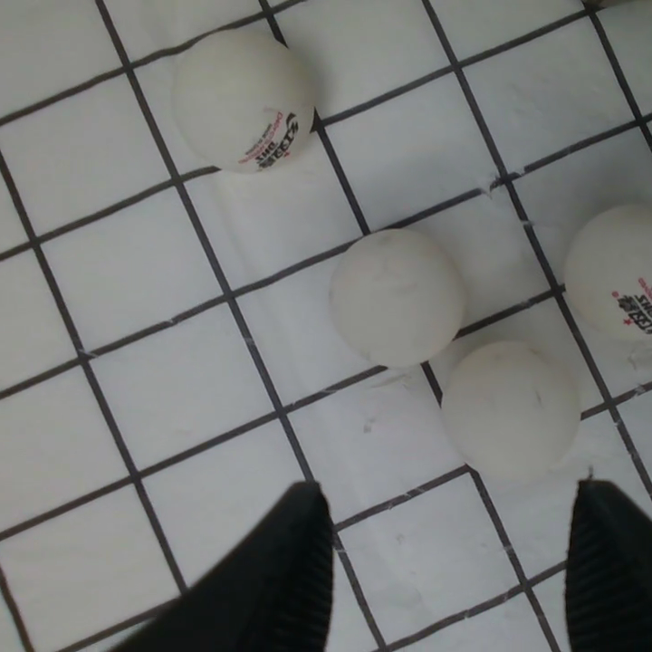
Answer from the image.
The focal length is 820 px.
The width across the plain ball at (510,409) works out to 0.037m.
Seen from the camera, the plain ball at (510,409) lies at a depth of 0.221m.
